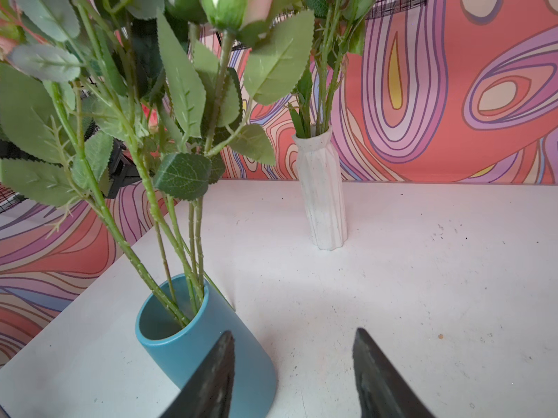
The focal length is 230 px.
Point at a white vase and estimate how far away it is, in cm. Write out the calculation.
Location: (318, 164)
Opposite edges: (303, 193), (341, 186)
Size in pixels = sqrt((341 - 303)**2 + (193 - 186)**2) = 39 px
True size ~ 7.4 cm
Depth = focal length * true size / size in pixels = 230 * 7.4 / 39 = 43.6 cm
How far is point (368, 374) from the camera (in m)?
0.08
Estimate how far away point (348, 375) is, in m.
0.34
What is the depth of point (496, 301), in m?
0.36
